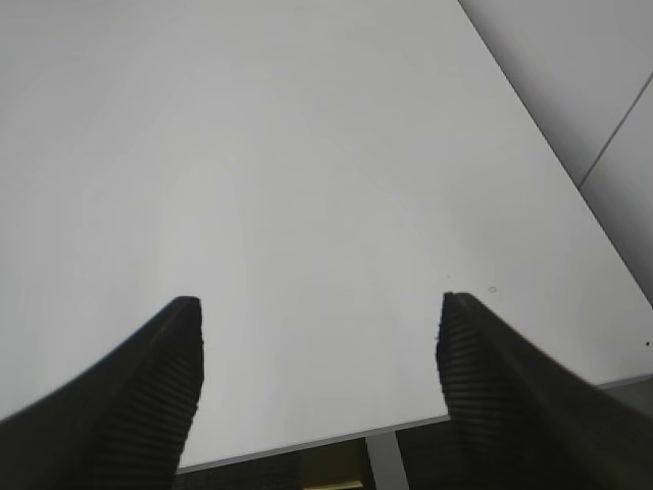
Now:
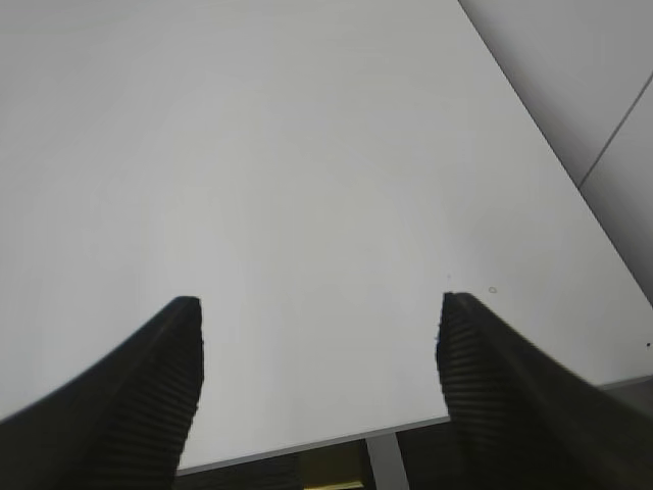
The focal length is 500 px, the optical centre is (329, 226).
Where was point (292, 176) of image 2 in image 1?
[292, 175]
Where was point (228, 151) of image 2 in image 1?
[228, 151]
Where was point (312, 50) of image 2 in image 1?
[313, 50]
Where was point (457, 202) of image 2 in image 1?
[457, 202]
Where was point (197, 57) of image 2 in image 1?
[198, 58]
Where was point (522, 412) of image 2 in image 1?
on the gripper
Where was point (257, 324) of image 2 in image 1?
[256, 323]
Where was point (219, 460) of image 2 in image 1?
[218, 459]
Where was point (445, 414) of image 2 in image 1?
[444, 414]
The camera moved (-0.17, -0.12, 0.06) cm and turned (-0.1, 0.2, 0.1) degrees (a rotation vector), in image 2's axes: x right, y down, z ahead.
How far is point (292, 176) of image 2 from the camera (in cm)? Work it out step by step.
Same point in image 1: (292, 175)
Lens distortion: small
Corrected for the turn = (292, 175) rotated by (0.1, -0.2, -0.1) degrees = (290, 174)
Parallax in x = 290 − 292 = -2 px, too small to triangulate
Depth by eye ≈ 45.1 cm
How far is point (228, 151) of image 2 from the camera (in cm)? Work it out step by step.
Same point in image 1: (228, 151)
Lens distortion: small
Corrected for the turn = (228, 151) rotated by (0.1, -0.2, -0.1) degrees = (226, 150)
Parallax in x = 226 − 228 = -2 px, too small to triangulate
Depth by eye ≈ 46.3 cm
